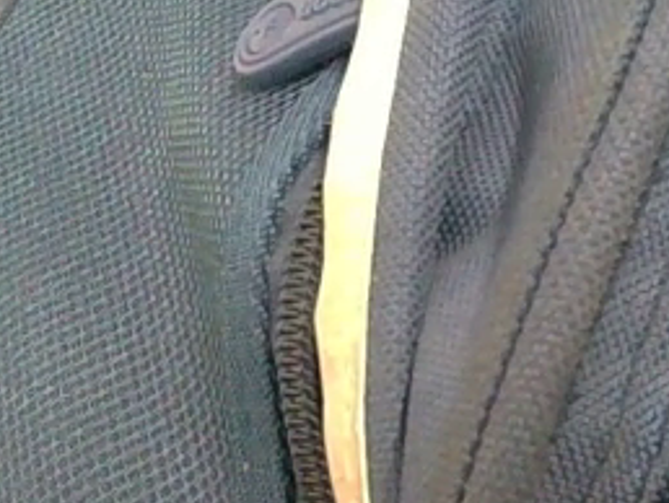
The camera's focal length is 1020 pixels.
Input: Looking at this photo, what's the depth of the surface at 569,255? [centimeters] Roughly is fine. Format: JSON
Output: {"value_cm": 8}
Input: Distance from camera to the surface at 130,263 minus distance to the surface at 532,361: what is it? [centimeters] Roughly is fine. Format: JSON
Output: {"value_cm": 7}
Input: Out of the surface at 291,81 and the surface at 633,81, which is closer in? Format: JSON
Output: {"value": "surface at 633,81"}
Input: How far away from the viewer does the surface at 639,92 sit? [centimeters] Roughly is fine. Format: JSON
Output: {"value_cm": 8}
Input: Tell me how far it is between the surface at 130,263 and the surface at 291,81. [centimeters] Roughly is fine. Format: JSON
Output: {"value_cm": 3}
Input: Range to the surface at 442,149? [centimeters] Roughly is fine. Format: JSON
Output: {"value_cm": 10}
